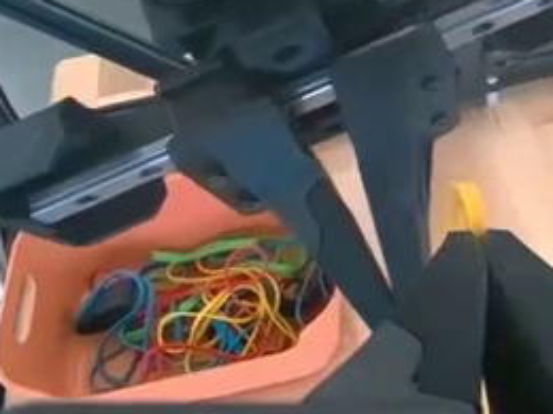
Tell me the distance from the viewpoint to pixel (47, 209). Tell me briefly.
The camera depth at pixel (47, 209) is 20 centimeters.

Camera-wise, pixel (292, 43) or pixel (11, 338), which is closer? Answer in a sentence.
The nearer to the camera, of pixel (292, 43) and pixel (11, 338), is pixel (292, 43).

depth from camera for pixel (341, 328)
Answer in a sentence.
The estimated depth of pixel (341, 328) from the camera is 45 centimeters.

Which lies at the greater depth: pixel (258, 24) or pixel (200, 353)? Answer in a sentence.
Of pixel (258, 24) and pixel (200, 353), the camera is farther from pixel (200, 353).

Is pixel (371, 385) more distant from the camera than 2.8 centimeters?
Yes

